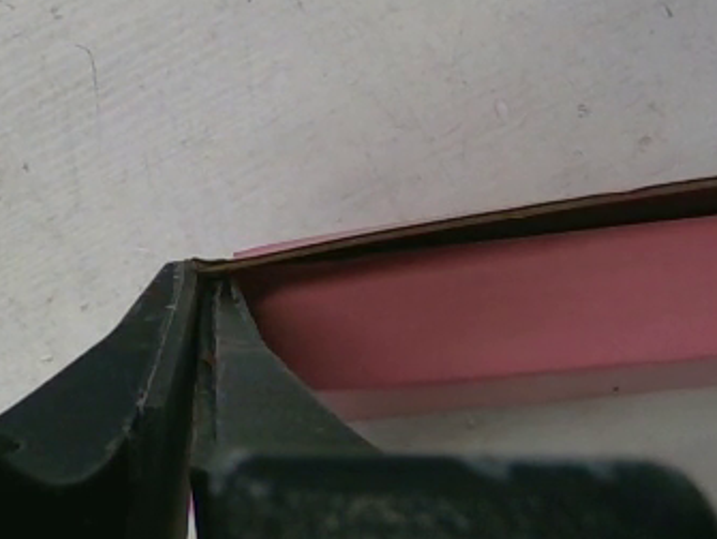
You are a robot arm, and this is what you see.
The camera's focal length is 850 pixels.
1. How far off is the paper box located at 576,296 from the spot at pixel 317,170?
4.4 inches
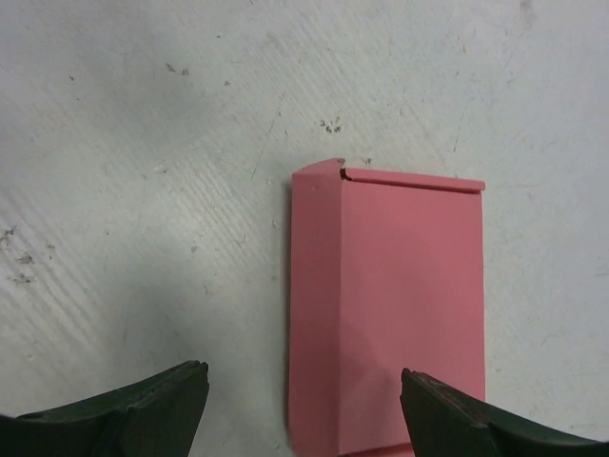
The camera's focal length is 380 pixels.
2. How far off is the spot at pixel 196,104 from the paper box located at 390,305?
4.7 inches
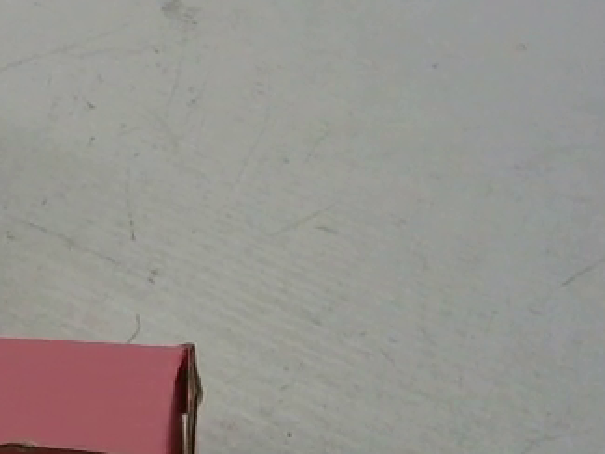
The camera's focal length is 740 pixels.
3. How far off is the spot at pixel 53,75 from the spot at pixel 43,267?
3.6 inches
